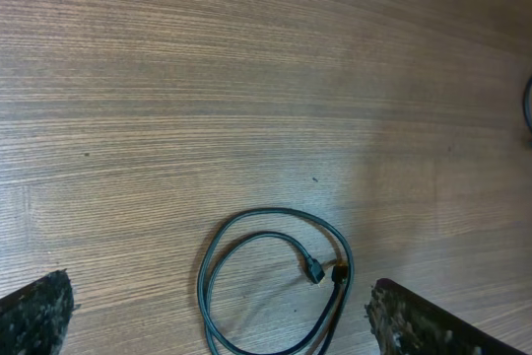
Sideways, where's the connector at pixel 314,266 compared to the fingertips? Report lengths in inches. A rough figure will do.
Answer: right: 4
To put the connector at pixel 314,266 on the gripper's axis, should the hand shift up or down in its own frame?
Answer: down
